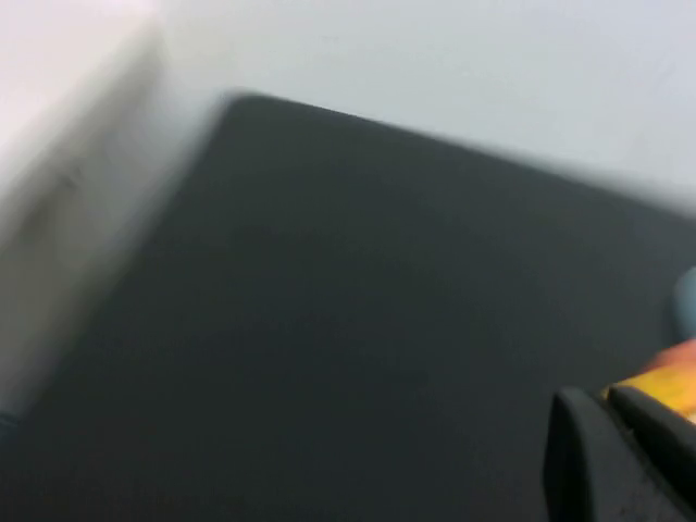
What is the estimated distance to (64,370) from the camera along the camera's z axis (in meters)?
0.36

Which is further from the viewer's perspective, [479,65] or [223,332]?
[479,65]

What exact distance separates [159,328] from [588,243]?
405 mm

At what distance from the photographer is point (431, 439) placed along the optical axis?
0.38 meters

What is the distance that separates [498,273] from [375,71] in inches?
8.49

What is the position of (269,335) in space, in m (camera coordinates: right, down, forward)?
(-0.051, 0.042, 0.411)

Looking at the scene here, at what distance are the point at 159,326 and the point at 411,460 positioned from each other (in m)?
0.17

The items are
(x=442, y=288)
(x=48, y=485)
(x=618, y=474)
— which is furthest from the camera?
(x=442, y=288)

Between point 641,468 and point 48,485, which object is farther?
point 48,485

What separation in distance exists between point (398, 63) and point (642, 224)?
297 mm

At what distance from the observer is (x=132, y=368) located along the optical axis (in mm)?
368

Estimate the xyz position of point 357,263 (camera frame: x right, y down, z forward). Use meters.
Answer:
(0.005, -0.003, 0.497)

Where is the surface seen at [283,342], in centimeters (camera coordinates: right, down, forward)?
(-4.2, 4.6, 41.0)

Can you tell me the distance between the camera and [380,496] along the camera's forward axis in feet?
1.13

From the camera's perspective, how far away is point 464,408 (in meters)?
0.41

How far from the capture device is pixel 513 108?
641 mm

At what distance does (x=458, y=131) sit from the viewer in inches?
25.46

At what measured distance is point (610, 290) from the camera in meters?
0.56

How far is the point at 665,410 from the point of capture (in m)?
0.10

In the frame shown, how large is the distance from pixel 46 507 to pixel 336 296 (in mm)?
225

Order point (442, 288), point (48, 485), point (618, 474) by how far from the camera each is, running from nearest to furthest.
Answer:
point (618, 474) → point (48, 485) → point (442, 288)

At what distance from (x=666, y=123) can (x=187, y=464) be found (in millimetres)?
572

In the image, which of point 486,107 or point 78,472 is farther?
point 486,107
